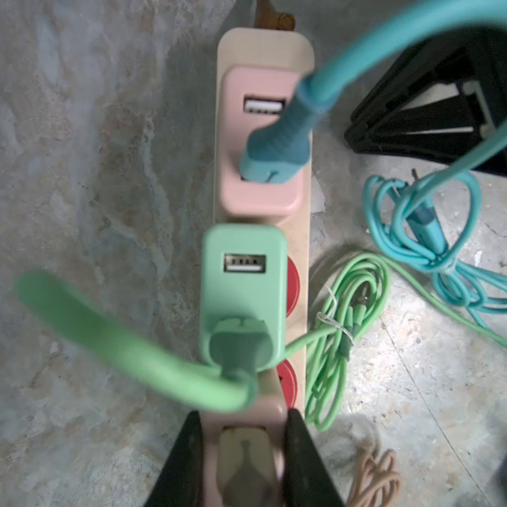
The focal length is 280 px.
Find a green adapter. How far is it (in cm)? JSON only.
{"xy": [243, 289], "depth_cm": 9.0}
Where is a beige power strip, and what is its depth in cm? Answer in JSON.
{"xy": [249, 46], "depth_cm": 12.8}
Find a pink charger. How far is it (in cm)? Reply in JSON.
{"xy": [257, 90], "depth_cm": 10.3}
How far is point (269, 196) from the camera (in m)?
0.102
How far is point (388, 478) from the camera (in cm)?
18.6
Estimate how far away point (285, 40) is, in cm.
12.7
